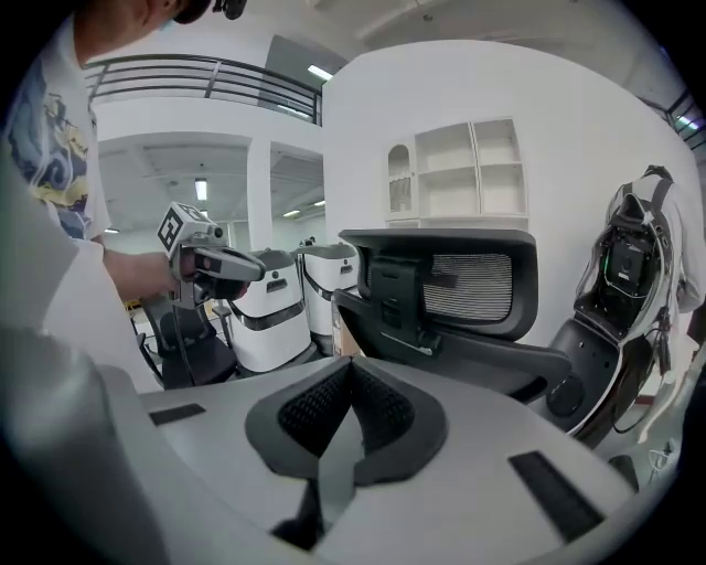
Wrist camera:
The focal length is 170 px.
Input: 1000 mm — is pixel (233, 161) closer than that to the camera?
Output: No.
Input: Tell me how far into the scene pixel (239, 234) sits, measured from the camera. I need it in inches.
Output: Approx. 191.8 in.
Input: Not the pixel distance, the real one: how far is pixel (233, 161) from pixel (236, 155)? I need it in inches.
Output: Approx. 9.9 in.
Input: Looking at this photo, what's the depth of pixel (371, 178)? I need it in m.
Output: Approx. 1.602 m.
